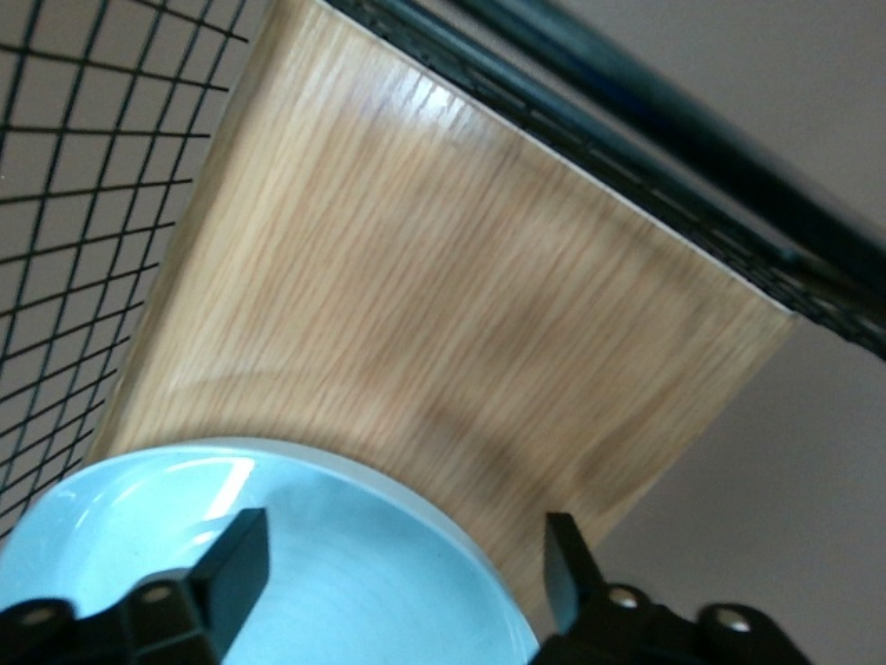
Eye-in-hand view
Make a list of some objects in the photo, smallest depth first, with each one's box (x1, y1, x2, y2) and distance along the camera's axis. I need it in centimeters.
1. light blue plate: [0, 438, 537, 665]; 16.9 cm
2. black metal rail: [327, 0, 886, 359]; 21.5 cm

